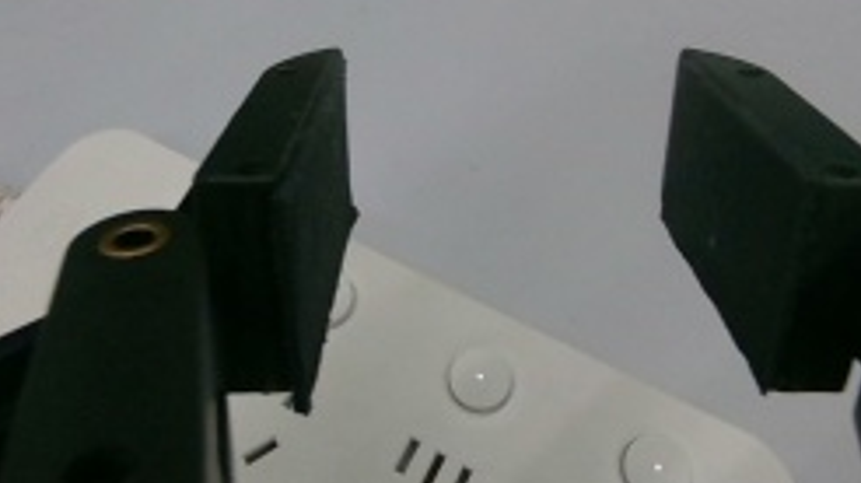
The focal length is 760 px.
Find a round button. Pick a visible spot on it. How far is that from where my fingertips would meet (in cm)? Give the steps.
Where the fingertips would meet: pixel (488, 110), depth ≈ 10.8 cm
Round button: pixel (652, 463), depth ≈ 16.3 cm
Forward = object depth - fingertip depth = 16.3 - 10.8 = 5.5 cm
Right of the fingertips ≈ 3.8 cm
Down from the fingertips ≈ 7.3 cm
Total distance = sqrt(forward^2 + right^2 + down^2) = sqrt(5.5^2 + 3.8^2 + 7.3^2) = 9.9 cm
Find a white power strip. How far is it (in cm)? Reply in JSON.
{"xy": [484, 449], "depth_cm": 16.6}
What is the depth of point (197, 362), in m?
0.061
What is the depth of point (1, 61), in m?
0.270
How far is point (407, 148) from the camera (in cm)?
24.6
